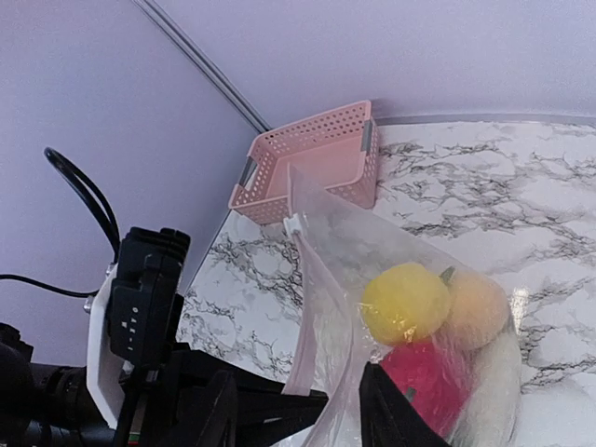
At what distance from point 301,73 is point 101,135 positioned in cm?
46.8

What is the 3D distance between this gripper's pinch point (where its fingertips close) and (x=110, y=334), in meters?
0.072

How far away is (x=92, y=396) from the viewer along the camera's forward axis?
0.342 feet

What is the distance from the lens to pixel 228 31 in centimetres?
63.8

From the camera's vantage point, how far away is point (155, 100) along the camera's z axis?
0.695 m

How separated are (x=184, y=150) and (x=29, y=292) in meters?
0.507

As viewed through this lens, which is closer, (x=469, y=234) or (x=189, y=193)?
(x=469, y=234)

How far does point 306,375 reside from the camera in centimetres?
16.0

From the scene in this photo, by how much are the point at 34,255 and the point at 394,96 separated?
821 mm

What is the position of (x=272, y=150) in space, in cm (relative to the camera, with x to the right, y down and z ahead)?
(-4.5, -17.0, 76.2)

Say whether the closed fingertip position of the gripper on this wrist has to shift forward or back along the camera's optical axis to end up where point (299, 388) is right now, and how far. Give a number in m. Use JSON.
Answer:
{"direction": "forward", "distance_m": 0.058}

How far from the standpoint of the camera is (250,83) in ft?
2.565

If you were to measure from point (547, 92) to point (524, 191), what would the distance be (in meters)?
0.199

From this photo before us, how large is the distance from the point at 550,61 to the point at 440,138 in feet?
0.830

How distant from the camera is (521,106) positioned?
455 millimetres

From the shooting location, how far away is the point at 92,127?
1.938 feet

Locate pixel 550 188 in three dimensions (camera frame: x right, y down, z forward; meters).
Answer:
(0.381, -0.047, 0.363)

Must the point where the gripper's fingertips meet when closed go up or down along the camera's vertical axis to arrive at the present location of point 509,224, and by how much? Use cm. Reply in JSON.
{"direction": "up", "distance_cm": 4.6}

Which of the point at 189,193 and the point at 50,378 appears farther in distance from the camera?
the point at 189,193

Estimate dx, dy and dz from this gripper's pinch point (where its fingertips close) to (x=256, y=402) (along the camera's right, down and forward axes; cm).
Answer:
(-1.9, 3.6, 4.3)

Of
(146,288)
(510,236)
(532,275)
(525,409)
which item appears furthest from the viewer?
(510,236)

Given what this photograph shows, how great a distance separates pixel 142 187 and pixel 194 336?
0.358 metres

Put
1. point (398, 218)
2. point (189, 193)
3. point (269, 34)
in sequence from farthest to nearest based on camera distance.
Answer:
1. point (189, 193)
2. point (269, 34)
3. point (398, 218)

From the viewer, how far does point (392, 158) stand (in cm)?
57.7

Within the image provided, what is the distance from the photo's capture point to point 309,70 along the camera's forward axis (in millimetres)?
655

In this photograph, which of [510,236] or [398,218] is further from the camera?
[398,218]

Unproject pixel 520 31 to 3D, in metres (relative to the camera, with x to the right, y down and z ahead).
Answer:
(0.350, -0.289, 0.342)
